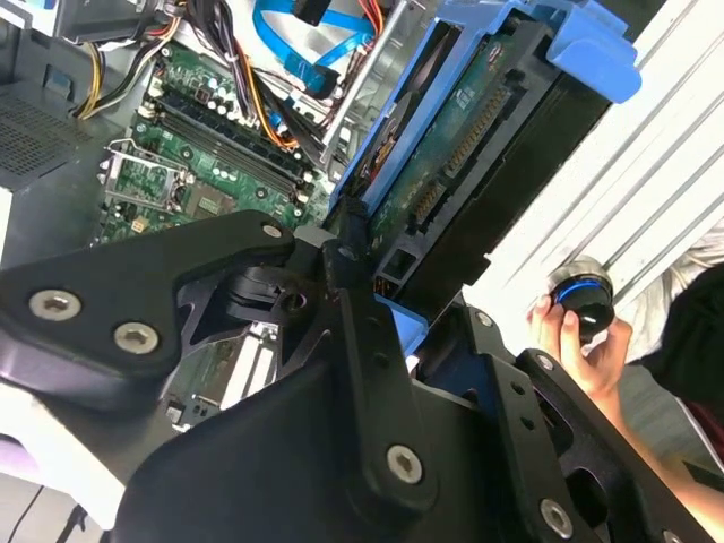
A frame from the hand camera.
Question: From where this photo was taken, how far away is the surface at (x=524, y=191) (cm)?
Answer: Around 10.2 cm

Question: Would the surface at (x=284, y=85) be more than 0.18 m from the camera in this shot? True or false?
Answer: True

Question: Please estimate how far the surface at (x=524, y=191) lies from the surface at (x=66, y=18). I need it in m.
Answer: Around 0.254 m

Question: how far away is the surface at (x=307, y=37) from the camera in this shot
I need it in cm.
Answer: Around 35.5 cm

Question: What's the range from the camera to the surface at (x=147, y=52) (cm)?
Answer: Around 36.0 cm

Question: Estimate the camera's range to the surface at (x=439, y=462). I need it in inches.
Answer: Around 2.9 in

